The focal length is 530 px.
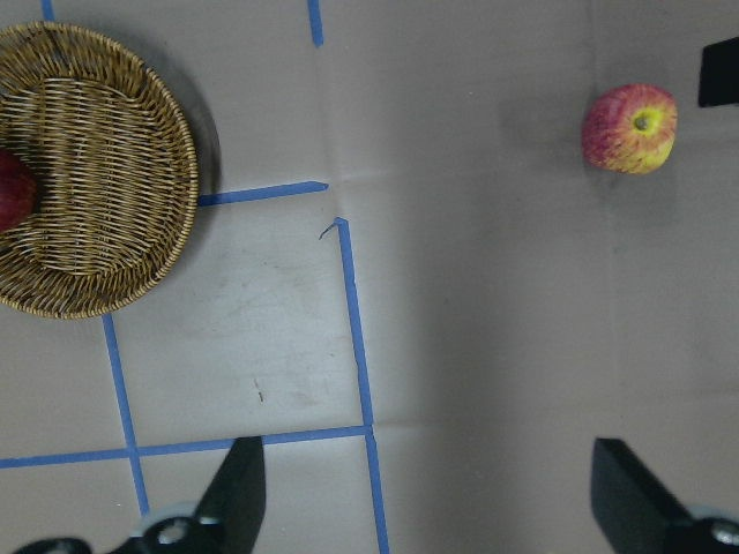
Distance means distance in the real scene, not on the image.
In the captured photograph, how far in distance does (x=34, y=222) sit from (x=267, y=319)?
231 mm

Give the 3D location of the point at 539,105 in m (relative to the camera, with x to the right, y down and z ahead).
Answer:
(0.144, -0.149, 0.466)

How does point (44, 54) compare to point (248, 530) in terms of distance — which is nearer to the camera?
point (248, 530)

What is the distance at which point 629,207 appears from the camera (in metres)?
0.476

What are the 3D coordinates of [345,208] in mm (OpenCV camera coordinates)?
(-26, -61, 485)

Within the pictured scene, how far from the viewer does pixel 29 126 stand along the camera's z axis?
1.560 feet

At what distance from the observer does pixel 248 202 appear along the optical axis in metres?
0.487

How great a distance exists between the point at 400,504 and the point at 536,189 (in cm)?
32.9

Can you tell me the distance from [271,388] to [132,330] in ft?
0.472

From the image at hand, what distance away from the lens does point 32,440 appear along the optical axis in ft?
1.733

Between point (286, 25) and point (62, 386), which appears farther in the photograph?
point (62, 386)

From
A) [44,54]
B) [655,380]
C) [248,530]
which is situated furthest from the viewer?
[655,380]

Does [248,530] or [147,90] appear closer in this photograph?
[248,530]

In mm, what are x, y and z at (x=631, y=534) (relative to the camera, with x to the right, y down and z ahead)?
(59, 60, 123)

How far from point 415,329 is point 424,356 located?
2.7 cm

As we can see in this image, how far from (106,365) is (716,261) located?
22.69 inches

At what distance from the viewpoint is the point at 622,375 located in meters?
0.499

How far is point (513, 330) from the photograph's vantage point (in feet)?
1.628

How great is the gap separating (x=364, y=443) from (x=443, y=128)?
0.305 metres

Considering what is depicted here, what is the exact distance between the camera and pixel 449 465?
0.518 meters

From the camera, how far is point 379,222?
486mm

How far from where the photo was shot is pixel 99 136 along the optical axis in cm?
47.7

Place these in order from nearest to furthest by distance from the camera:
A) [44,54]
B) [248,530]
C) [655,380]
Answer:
[248,530], [44,54], [655,380]
